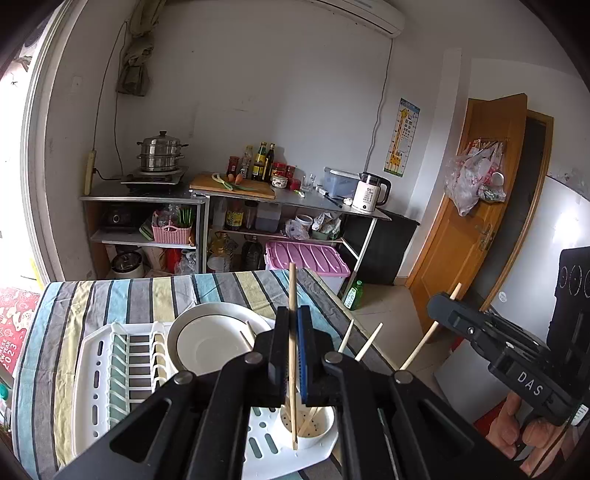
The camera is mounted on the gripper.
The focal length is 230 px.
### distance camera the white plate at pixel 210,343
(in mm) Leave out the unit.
306

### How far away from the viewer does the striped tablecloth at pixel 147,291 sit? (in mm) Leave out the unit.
412

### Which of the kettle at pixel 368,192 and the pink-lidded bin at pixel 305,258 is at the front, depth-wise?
kettle

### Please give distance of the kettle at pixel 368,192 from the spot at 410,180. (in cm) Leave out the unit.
89.6

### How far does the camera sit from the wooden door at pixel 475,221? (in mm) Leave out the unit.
1178

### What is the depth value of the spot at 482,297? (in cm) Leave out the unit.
121.2

